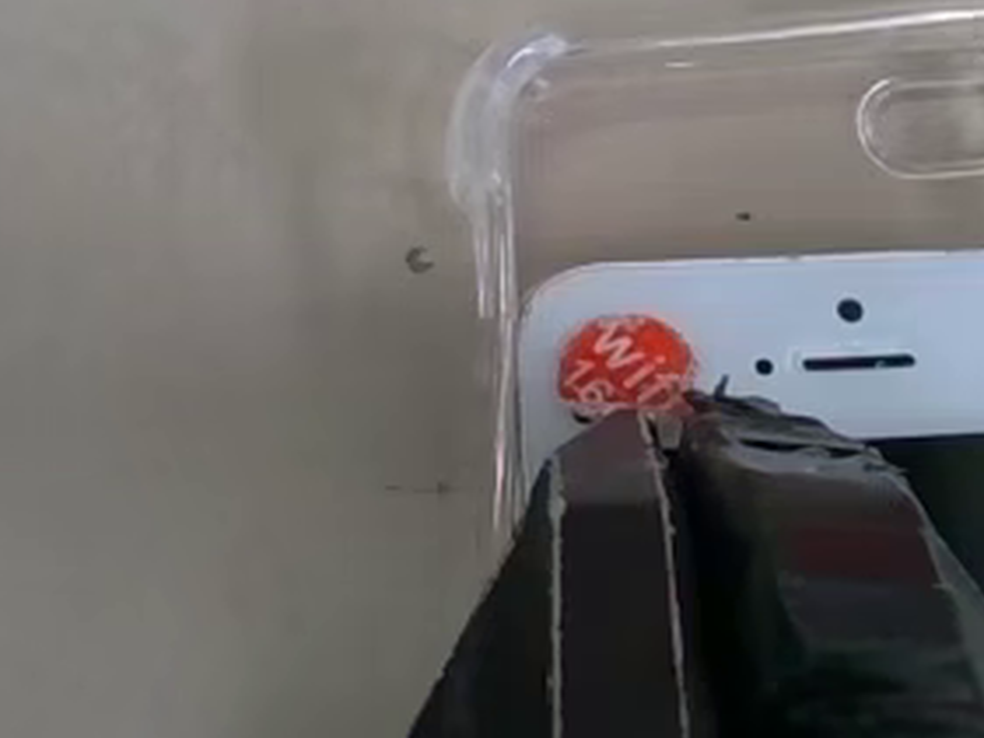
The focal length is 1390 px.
Prompt: Measure the small red sticker at pixel (625,369) for me, longest side. (Unit: inches)
Response: My estimate is 0.4 in.

Prompt: If you stretched a string from the phone at pixel (905,337) straight to the case at pixel (782,89), how long would it be, in inches?
Response: It comes to 1.0 in.

